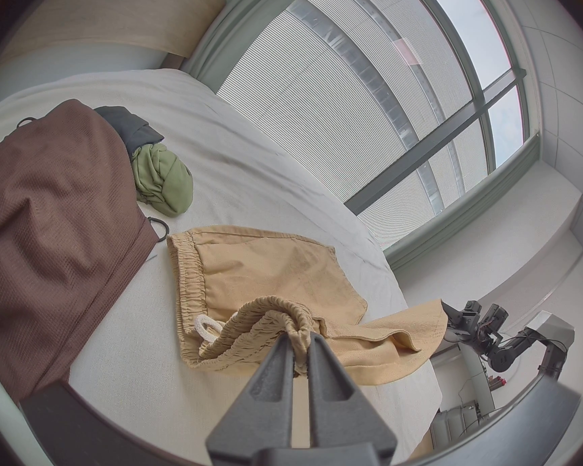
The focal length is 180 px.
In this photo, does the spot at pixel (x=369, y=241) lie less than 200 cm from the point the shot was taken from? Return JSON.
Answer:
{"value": true}
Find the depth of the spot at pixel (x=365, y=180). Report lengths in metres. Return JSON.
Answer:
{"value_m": 1.420}
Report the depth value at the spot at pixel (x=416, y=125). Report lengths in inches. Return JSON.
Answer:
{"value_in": 42.7}
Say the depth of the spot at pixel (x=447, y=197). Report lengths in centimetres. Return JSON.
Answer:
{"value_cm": 140.4}
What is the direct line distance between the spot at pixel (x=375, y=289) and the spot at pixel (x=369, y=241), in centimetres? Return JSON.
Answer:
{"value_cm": 62.5}
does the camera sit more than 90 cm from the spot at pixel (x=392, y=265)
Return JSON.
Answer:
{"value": true}
